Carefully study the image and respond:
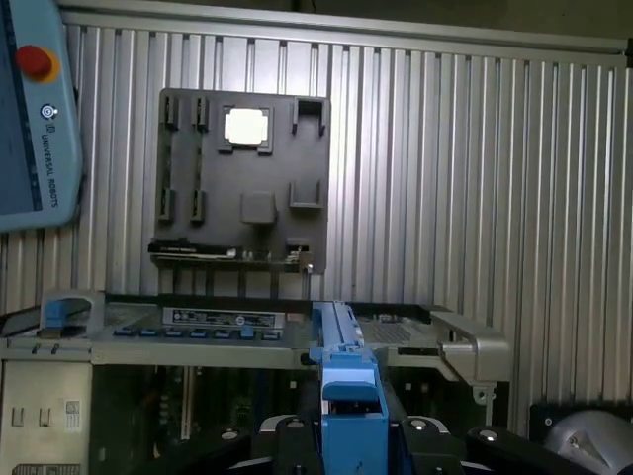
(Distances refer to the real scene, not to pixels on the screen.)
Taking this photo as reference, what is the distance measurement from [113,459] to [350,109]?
0.449 meters

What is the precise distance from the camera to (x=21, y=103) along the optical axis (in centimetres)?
42.0

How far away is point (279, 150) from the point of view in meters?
0.471

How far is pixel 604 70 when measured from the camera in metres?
0.517

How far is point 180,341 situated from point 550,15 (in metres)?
1.689

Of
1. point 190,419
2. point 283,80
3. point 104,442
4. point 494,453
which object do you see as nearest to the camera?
point 494,453

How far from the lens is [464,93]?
50.0cm

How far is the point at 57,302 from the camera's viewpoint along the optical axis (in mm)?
307

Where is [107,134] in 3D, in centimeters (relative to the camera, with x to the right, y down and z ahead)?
(-24.9, -12.9, 46.0)

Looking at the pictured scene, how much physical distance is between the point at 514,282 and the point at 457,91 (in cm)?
25.7

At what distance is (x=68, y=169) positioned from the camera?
0.424 meters

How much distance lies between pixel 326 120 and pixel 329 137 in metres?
0.020

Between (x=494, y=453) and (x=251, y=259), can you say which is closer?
(x=494, y=453)

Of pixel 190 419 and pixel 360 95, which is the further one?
pixel 360 95

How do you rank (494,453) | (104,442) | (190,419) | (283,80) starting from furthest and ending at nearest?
(283,80), (190,419), (104,442), (494,453)

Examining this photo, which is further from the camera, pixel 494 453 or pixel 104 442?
pixel 104 442

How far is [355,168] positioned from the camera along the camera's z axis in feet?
1.592

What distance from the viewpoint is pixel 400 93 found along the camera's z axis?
491mm

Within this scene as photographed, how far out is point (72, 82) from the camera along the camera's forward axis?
45.9cm

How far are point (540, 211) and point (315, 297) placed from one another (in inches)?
12.38

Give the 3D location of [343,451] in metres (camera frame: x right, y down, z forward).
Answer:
(0.007, 0.055, 0.101)

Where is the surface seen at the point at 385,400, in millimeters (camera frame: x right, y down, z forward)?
(20, 45, 109)

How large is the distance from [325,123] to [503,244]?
276 millimetres
